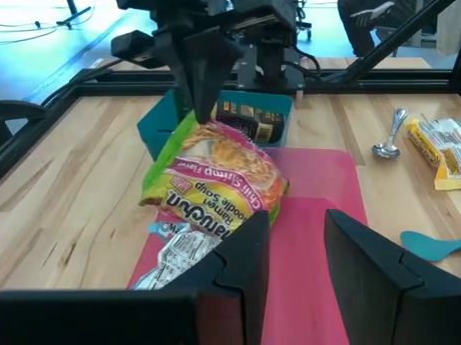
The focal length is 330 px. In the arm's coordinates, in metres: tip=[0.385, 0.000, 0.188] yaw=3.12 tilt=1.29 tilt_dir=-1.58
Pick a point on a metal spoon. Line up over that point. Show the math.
Metal spoon: pixel (384, 150)
Where the gripper would land: below the image
Gap right in the image ≈ 0.143 m
Gap up in the image ≈ 0.309 m
Image right, in the arm's axes = (cos(yaw), sin(yaw)) = (cos(3.12), sin(3.12)) = (-1.000, 0.022)
Image up, in the arm's axes = (-sin(yaw), cos(yaw)) = (-0.022, -1.000)
Move = gap right × image right + gap up × image up = 0.143 × (-1.000, 0.022) + 0.309 × (-0.022, -1.000) = (-0.150, -0.306) m
New position = tip + move = (0.385, 0.000) + (-0.150, -0.306) = (0.235, -0.306) m
Distance to move = √((-0.150)² + (-0.306)²) = 0.341 m
Lined up before the move (within 0.02 m)? 0.341 ≥ 0.02, so no
